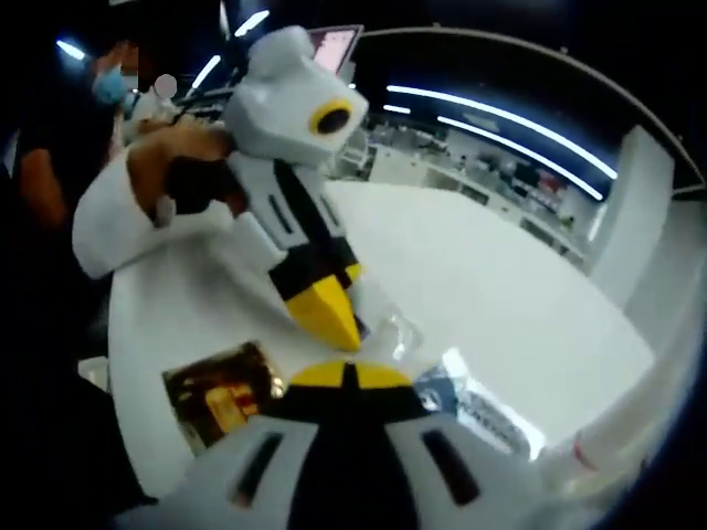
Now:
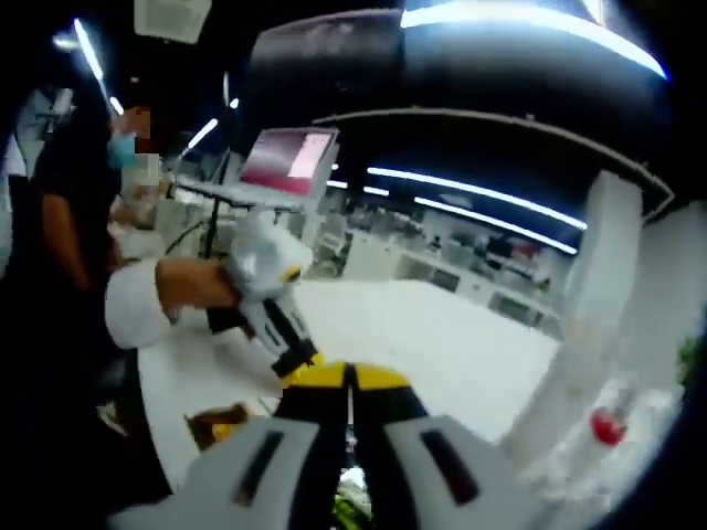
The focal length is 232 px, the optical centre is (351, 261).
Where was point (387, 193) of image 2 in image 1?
[408, 111]
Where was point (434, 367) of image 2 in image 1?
[495, 282]
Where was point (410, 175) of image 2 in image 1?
[432, 93]
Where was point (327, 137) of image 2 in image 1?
[350, 34]
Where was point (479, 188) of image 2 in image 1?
[506, 112]
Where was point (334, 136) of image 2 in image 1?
[357, 33]
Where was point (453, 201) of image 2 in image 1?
[478, 123]
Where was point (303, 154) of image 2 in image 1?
[322, 53]
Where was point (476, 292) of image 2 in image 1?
[505, 213]
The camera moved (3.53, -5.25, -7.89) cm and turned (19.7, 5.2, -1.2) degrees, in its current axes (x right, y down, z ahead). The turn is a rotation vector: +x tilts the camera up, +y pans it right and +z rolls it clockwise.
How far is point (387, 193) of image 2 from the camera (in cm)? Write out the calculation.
Same point in image 1: (408, 111)
Lens distortion: too large to triangulate
Depth by eye ~ 476.3 cm
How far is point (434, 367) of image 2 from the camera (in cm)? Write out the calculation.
Same point in image 1: (495, 282)
Lens distortion: too large to triangulate
Depth by eye ~ 35.5 cm
